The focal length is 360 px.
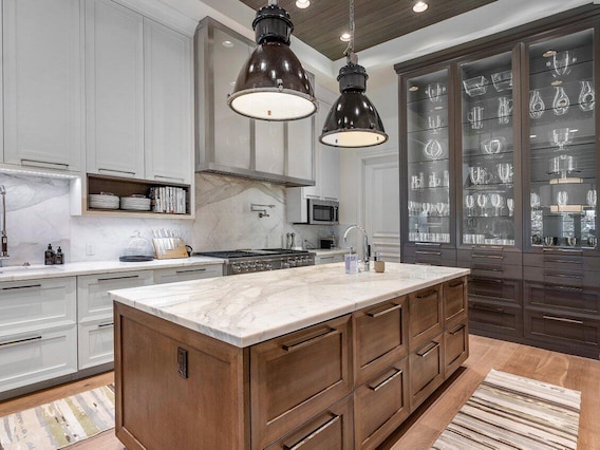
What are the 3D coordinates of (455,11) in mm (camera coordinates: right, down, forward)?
(1741, -2391, 4044)

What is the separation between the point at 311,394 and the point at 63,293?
2.20 m

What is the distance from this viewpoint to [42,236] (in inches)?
122

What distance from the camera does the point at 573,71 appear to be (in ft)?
11.8

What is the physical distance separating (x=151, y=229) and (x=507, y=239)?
379cm

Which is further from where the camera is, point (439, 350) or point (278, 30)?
point (439, 350)

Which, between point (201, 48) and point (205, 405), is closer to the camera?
point (205, 405)

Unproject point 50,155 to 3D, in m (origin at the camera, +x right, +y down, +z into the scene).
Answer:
(-2.00, -0.55, 2.86)

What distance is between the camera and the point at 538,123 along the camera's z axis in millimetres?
3708

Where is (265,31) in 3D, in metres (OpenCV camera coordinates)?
(-0.18, -1.01, 1.88)

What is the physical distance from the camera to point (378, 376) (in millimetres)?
1847

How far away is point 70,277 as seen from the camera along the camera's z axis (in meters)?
2.70

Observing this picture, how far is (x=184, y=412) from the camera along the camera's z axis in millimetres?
1431

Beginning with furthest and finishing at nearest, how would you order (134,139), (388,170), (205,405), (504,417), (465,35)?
(388,170) → (465,35) → (134,139) → (504,417) → (205,405)

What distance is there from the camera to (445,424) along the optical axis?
2.22m

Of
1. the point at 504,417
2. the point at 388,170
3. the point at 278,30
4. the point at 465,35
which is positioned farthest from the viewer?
the point at 388,170

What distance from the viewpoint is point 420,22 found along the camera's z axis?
4.27 metres

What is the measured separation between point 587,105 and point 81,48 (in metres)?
4.64

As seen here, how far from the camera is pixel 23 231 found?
300 cm

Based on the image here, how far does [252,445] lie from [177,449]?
46cm

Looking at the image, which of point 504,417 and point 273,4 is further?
point 504,417

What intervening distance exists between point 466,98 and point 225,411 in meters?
4.21

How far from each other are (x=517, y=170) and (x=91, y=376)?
14.4 ft
